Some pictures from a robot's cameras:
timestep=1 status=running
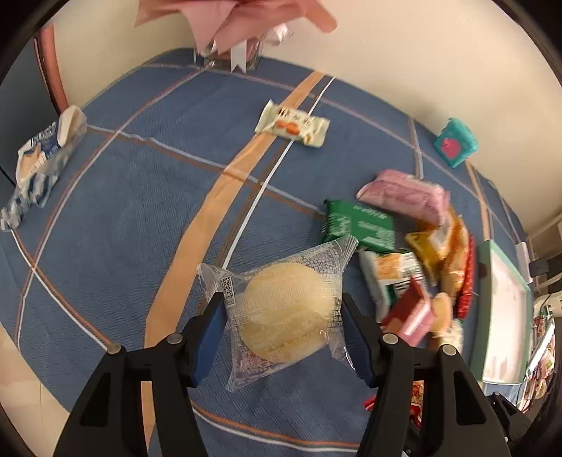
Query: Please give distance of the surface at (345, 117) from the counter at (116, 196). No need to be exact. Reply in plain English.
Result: The distance separating the surface at (345, 117) and the counter at (116, 196) is roughly 34 cm.
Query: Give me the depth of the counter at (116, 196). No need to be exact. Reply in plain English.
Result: Measured from the camera, the counter at (116, 196) is 18 cm away.
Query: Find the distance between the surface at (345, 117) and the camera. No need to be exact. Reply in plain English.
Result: By my estimate, the surface at (345, 117) is 30 cm from the camera.
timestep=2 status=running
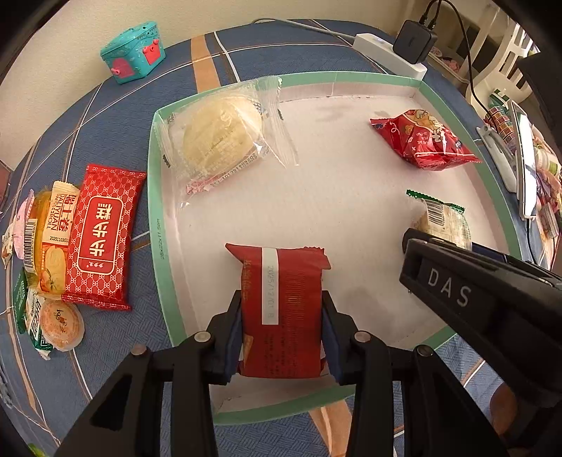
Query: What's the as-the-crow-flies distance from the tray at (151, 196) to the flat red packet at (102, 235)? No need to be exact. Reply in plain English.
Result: The direct distance between the tray at (151, 196) and the flat red packet at (102, 235) works out to 6 cm.
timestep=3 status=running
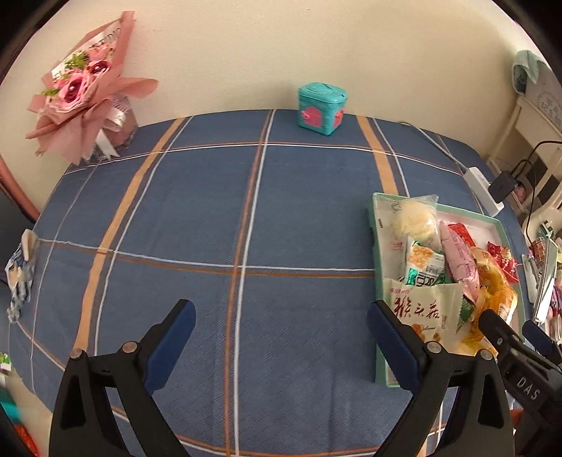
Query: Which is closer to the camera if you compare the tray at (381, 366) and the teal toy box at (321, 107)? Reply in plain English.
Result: From the camera's viewpoint, the closer of the tray at (381, 366) and the teal toy box at (321, 107) is the tray.
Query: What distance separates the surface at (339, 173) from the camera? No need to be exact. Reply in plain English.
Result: Looking through the camera, the surface at (339, 173) is about 31 cm away.
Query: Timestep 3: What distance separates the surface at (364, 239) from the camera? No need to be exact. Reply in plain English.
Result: By my estimate, the surface at (364, 239) is 26 cm from the camera.
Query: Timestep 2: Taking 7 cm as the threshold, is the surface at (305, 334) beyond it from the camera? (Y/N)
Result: Y
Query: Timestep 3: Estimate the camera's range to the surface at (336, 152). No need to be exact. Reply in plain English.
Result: The surface at (336, 152) sits 34 cm from the camera.
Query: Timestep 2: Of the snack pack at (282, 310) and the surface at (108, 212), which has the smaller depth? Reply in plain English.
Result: Looking at the snack pack at (282, 310) and the surface at (108, 212), what sits nearer the lens is the snack pack at (282, 310).
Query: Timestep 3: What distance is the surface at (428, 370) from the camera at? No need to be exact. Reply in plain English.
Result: Relative to the camera, the surface at (428, 370) sits at a depth of 5 cm.
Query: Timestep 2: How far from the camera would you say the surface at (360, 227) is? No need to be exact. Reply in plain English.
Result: The surface at (360, 227) sits 14 cm from the camera.
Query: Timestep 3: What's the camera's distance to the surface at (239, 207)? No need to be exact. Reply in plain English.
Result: Looking through the camera, the surface at (239, 207) is about 28 cm away.
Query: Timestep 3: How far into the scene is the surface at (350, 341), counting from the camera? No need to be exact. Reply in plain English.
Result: The estimated depth of the surface at (350, 341) from the camera is 20 cm.
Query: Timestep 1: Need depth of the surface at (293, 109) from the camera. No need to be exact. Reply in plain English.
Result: The distance from the camera to the surface at (293, 109) is 25 cm.
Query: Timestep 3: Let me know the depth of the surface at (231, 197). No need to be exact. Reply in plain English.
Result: The surface at (231, 197) has a depth from the camera of 29 cm.
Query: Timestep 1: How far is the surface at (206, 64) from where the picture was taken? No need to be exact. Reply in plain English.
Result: The camera sees the surface at (206, 64) at a depth of 31 cm.
